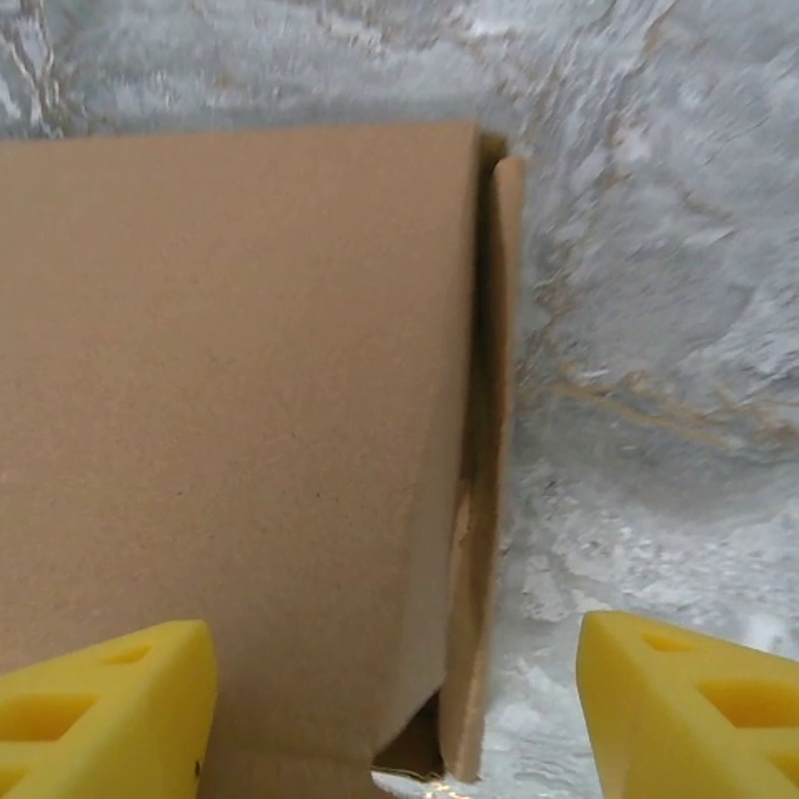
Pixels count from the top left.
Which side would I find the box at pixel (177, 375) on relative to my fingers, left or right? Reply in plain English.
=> The box? left.
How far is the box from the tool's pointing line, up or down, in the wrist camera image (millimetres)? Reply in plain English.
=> Around 12mm up, I think.
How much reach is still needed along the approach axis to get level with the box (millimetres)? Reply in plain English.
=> Something like 72mm.
